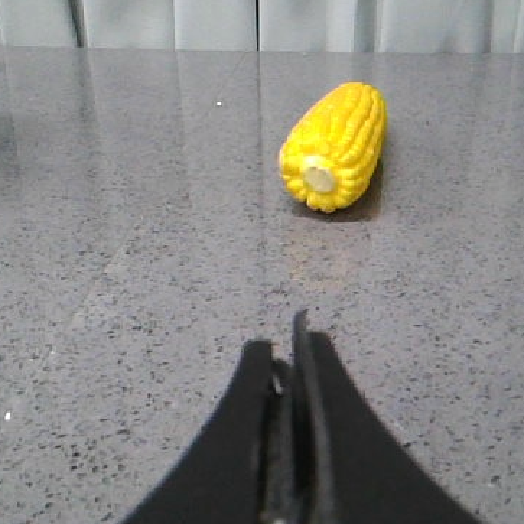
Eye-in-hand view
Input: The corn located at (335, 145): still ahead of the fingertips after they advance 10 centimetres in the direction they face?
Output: Yes
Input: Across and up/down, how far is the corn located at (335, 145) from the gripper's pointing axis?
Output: The gripper should go 2.7 centimetres to the right and 3.4 centimetres down.
